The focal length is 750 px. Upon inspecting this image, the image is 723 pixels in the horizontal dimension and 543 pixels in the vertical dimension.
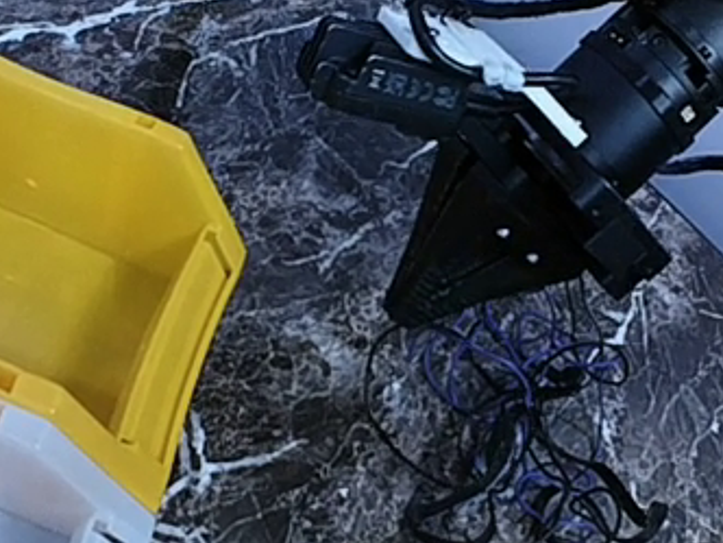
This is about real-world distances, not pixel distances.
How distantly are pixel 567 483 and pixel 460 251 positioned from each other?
0.470 ft

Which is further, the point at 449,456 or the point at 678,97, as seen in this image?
the point at 449,456

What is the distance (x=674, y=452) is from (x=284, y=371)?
0.227 metres

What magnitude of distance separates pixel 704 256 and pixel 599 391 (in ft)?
0.618

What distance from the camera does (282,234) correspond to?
1.190ft

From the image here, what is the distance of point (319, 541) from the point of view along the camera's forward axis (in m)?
0.284

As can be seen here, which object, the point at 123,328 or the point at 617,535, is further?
the point at 617,535

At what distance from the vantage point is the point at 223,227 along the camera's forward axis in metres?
0.292

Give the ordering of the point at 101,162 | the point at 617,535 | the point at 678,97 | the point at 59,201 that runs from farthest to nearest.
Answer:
the point at 617,535
the point at 59,201
the point at 101,162
the point at 678,97

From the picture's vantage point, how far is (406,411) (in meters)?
0.335

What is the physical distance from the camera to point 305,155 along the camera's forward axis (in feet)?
1.311

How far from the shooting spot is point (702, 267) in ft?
1.650

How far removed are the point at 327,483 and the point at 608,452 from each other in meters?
0.159

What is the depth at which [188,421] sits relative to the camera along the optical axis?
11.44 inches

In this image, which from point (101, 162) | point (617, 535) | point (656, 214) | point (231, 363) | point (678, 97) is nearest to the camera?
point (678, 97)

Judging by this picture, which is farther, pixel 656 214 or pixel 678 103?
pixel 656 214

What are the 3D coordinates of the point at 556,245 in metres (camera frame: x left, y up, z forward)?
(-0.073, 0.010, 0.275)

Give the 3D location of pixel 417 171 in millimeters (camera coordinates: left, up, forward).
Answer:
(-32, 58, 429)

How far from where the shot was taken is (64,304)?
0.958 ft

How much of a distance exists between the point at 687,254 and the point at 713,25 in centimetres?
30.2

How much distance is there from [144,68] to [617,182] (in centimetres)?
25.9

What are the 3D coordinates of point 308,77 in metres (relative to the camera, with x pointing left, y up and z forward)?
(0.017, 0.060, 0.226)

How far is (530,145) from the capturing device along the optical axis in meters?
0.245
